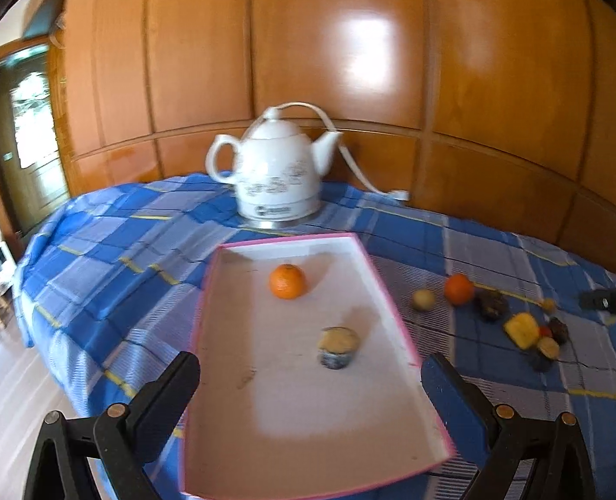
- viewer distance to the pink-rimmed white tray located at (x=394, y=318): 23.6 centimeters
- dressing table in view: no
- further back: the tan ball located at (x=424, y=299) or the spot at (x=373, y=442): the tan ball located at (x=424, y=299)
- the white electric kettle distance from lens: 40.1 centimeters
